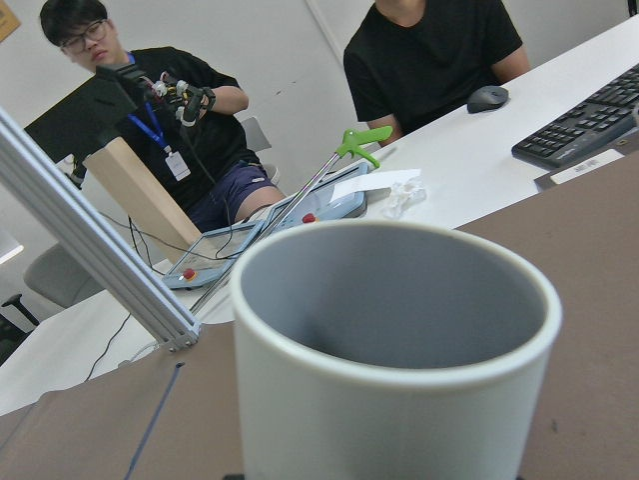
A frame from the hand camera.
(1) Report the depth value at the point at (560, 139).
Solution: 0.759 meters
(2) Taking the point at (483, 424) as the closer one, how much farther is the point at (600, 245)?
Solution: 0.328 meters
(3) How much distance separates the camera from the point at (616, 192)?
Solution: 0.468 meters
(4) The point at (514, 104) — depth?
Solution: 1.002 meters
(5) Tell me which of the point at (625, 54) and the point at (398, 36) sits nearer to the lens.
Solution: the point at (625, 54)
